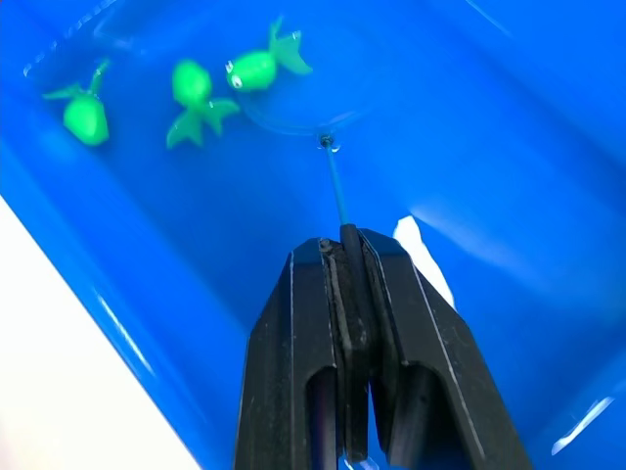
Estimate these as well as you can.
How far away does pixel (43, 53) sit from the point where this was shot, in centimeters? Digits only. 17.8
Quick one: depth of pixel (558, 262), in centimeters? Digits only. 15.7
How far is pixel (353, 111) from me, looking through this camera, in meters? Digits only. 0.174
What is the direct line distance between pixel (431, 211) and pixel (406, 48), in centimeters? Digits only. 7.9
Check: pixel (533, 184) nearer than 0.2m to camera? Yes
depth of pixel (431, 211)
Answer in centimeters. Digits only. 16.4
